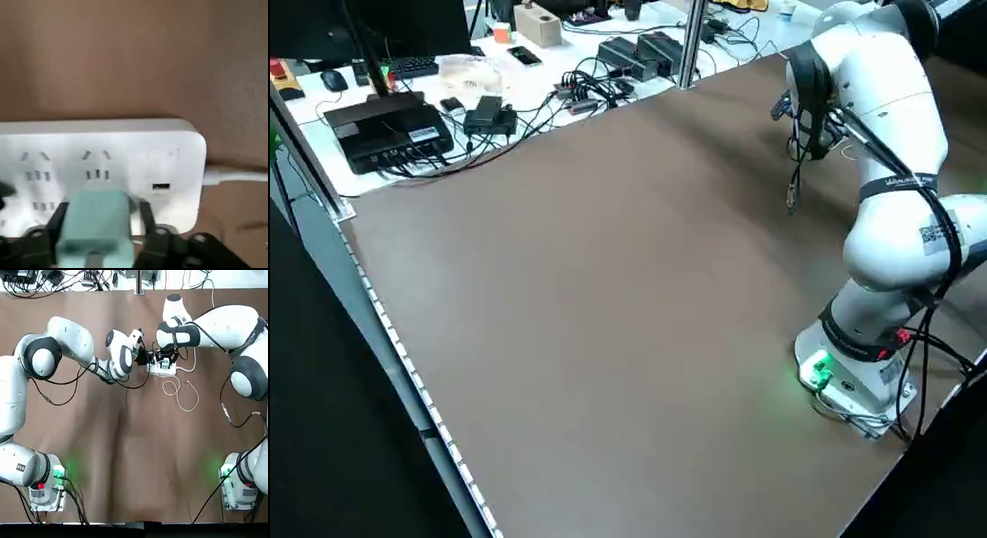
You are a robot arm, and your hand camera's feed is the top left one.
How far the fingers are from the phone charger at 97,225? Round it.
Around 4 cm, I'd say.
